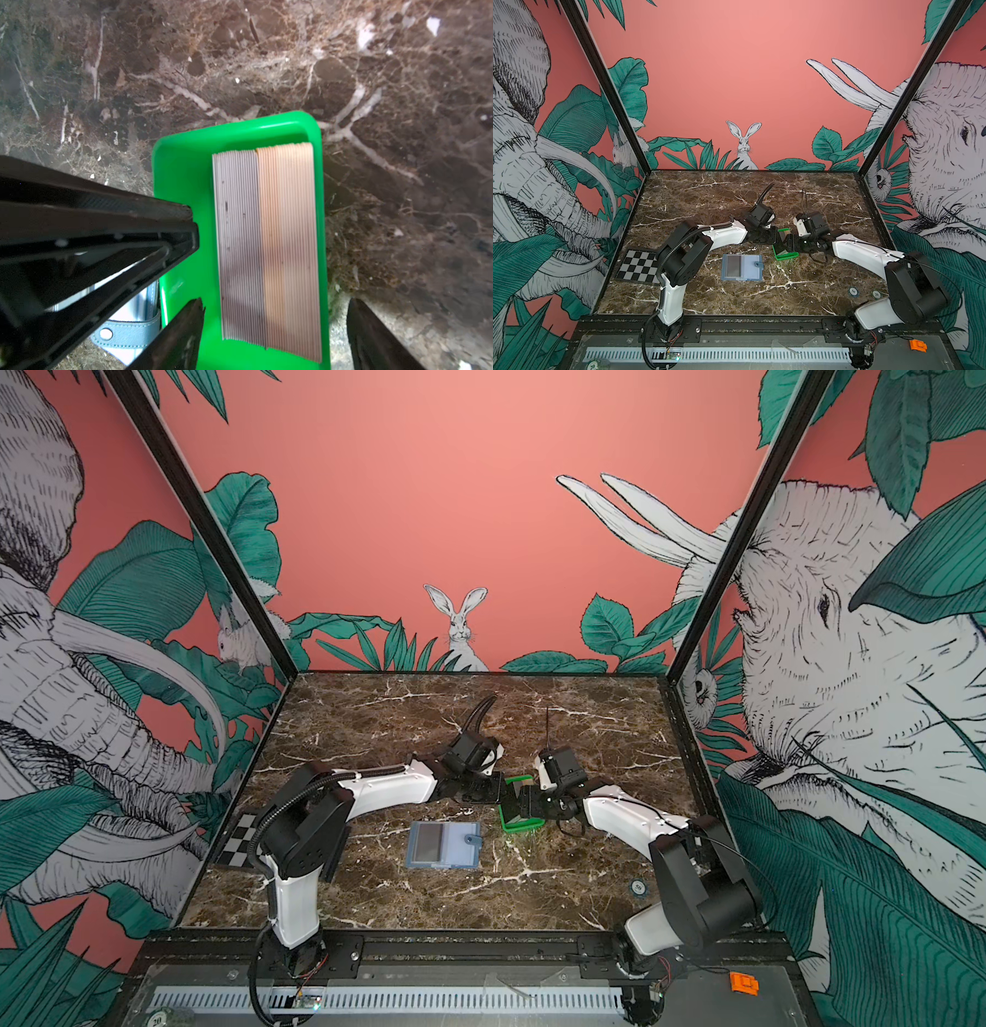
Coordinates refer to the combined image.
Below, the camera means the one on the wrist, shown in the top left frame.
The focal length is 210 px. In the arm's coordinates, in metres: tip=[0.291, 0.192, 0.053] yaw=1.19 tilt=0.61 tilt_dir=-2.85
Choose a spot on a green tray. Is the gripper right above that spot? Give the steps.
Green tray: at (185, 153)
Spot straight below the gripper: (271, 310)
Gap right in the image: about -0.056 m
Gap up in the image: about 0.071 m
Image right, in the arm's axes = (cos(yaw), sin(yaw)) = (cos(1.19), sin(1.19)) = (0.372, 0.928)
Image up, in the arm's axes = (-sin(yaw), cos(yaw)) = (-0.928, 0.372)
Move = gap right * image right + gap up * image up = -0.056 * (0.372, 0.928) + 0.071 * (-0.928, 0.372) = (-0.087, -0.026) m
Target = tip + move = (0.291, 0.192) + (-0.087, -0.026) = (0.204, 0.166) m
Length of the move = sqrt((-0.087)^2 + (-0.026)^2) = 0.091 m
Lined up (within 0.02 m)? 0.091 >= 0.02, so no
